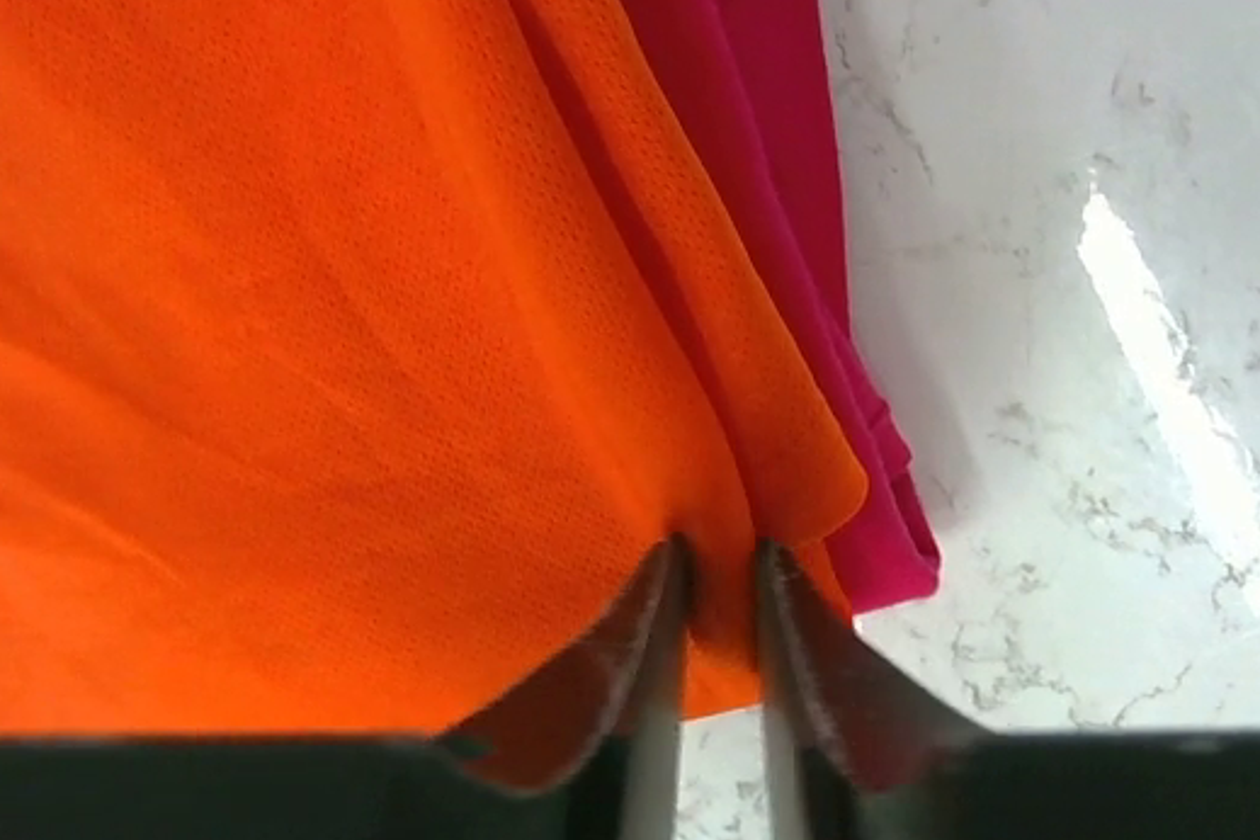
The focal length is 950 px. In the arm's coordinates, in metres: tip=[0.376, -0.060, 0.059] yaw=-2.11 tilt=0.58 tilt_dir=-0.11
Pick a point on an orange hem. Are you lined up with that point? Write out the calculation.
Orange hem: at (324, 290)
Where the gripper would land: (718, 569)
Offset right in the image: about -0.072 m
Offset up in the image: about 0.039 m
Image right, in the arm's axes = (cos(yaw), sin(yaw)) = (cos(-2.11), sin(-2.11)) = (-0.513, -0.858)
Image up, in the arm's axes = (-sin(yaw), cos(yaw)) = (0.858, -0.513)
Move = offset right * image right + offset up * image up = -0.072 * (-0.513, -0.858) + 0.039 * (0.858, -0.513) = (0.070, 0.042) m
Target = tip + move = (0.376, -0.060) + (0.070, 0.042) = (0.446, -0.018) m
Length of the move = sqrt(0.070^2 + 0.042^2) = 0.082 m
Lined up (within 0.02 m)? 0.082 >= 0.02, so no
